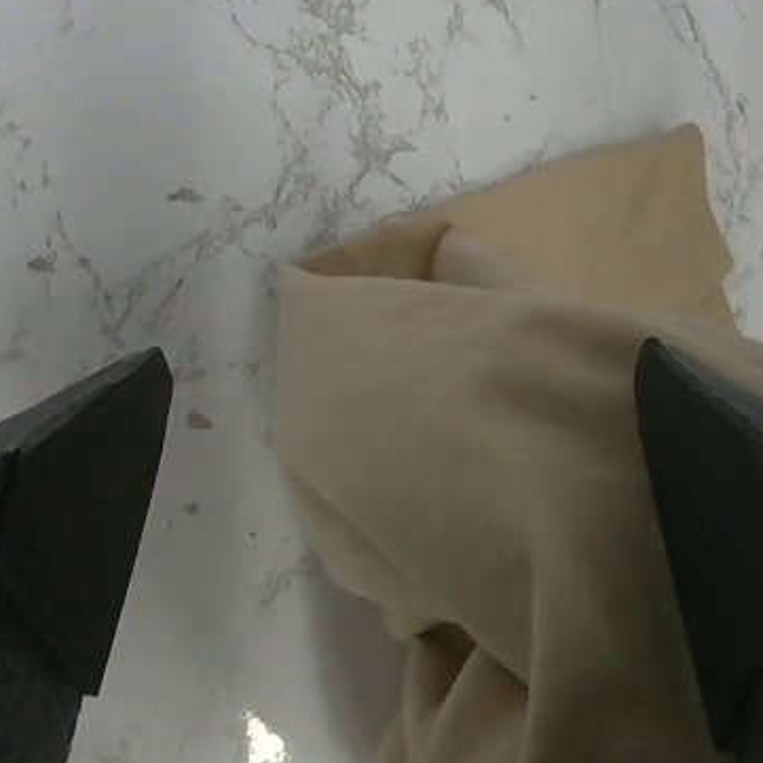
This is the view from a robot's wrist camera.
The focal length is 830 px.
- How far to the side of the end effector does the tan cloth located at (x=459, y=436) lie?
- Just about 1.2 centimetres right.
